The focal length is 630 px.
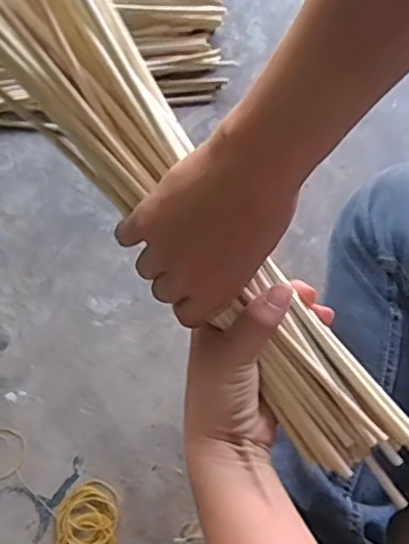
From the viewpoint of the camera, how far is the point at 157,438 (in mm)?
601

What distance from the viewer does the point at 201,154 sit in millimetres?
365

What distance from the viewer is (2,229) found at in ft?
2.246

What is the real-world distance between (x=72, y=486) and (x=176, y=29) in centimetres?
54.8

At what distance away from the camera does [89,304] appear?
65.6cm

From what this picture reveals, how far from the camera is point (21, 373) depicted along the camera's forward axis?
0.618m

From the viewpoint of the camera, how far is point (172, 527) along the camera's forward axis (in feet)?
1.864

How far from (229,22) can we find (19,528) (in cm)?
65.1

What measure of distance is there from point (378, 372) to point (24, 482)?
33.6 centimetres

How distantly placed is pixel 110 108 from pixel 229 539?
281 mm

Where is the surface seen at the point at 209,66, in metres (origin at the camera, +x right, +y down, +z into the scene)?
(0.005, -0.253, 0.785)

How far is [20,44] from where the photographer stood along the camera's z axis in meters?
0.394

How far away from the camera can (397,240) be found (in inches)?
21.26

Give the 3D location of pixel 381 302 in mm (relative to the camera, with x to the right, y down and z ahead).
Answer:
(149, 26, 534)

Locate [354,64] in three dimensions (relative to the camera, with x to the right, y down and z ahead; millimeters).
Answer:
(74, -103, 317)

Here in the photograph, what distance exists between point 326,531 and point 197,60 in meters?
0.557

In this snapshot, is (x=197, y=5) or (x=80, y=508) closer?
(x=80, y=508)

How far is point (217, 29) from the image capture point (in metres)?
0.826

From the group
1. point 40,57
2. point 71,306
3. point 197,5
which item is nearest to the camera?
point 40,57

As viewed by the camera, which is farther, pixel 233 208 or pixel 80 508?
pixel 80 508

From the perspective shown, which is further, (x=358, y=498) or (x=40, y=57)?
(x=358, y=498)

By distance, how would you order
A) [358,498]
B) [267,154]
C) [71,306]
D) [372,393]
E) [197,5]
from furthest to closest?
[197,5], [71,306], [358,498], [372,393], [267,154]

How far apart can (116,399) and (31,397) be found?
83 millimetres
